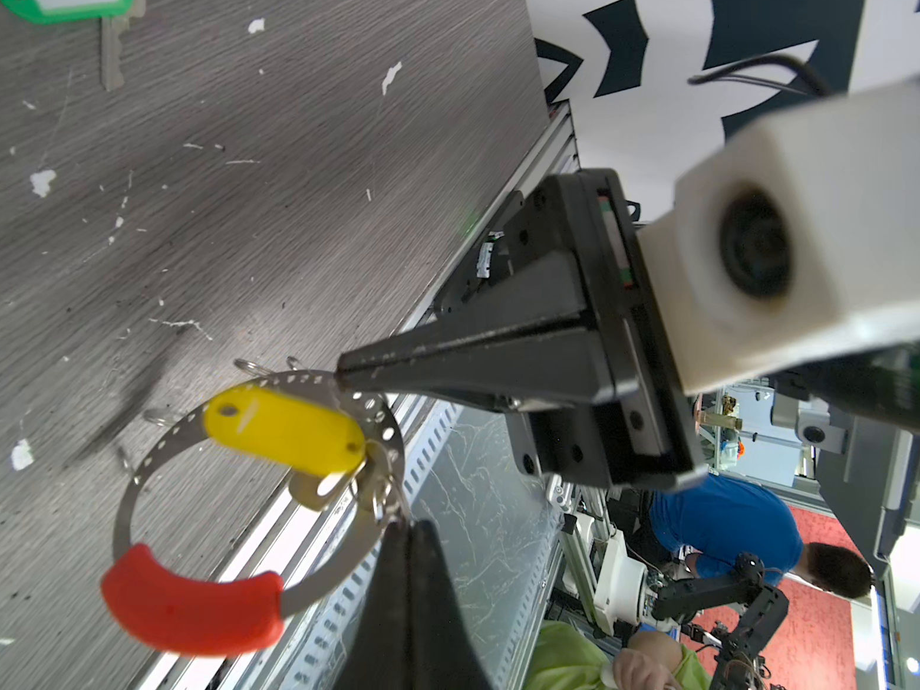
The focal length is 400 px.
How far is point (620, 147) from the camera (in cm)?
57.7
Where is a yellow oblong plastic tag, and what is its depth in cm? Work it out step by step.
Pixel: (257, 420)
Edges: (208, 405), (364, 456)
Size in pixels = √((364 − 208)² + (456 − 405)²) = 164 px
Actual size ≈ 4.8 cm
Distance from the camera = focal length × actual size / size in pixels = 400 × 4.8 / 164 = 11.7 cm
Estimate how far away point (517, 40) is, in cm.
45.7
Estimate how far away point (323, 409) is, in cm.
12.5
